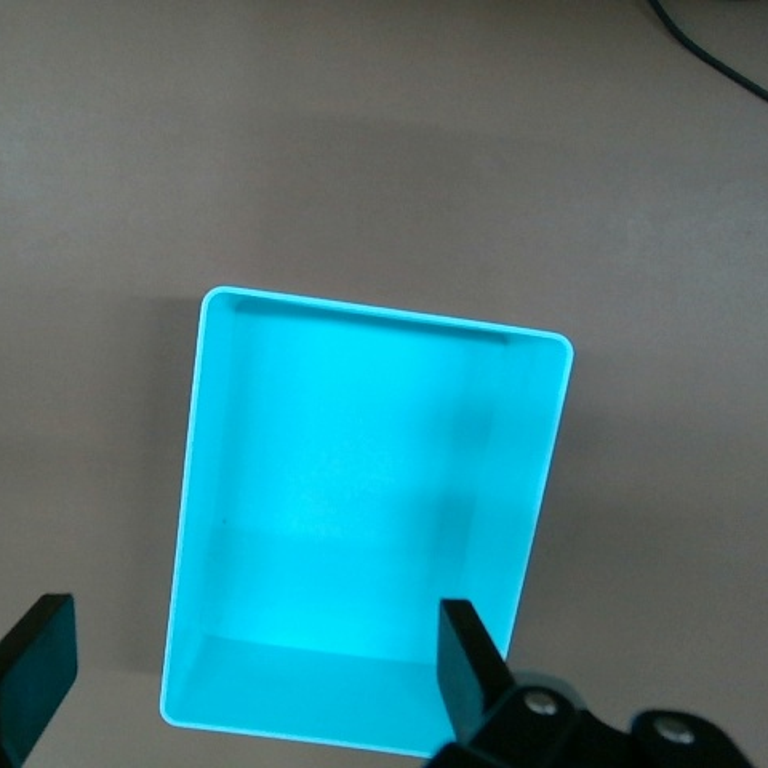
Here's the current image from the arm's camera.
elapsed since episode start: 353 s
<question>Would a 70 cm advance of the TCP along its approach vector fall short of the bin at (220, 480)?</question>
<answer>no</answer>
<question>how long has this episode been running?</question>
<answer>It's been running for 353 s.</answer>
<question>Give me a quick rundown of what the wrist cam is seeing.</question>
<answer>An open, bright blue rectangular container sits on a plain grey-brown surface, with nothing in it. Black gripper fingers come in at the bottom left and bottom right, and a dark cable crosses the top right corner.</answer>
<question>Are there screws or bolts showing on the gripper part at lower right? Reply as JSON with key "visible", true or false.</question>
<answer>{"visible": true}</answer>
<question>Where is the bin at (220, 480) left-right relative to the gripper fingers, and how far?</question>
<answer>5.3 cm left</answer>
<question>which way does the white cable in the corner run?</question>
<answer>The cable is black, not white; it slopes down to the right.</answer>
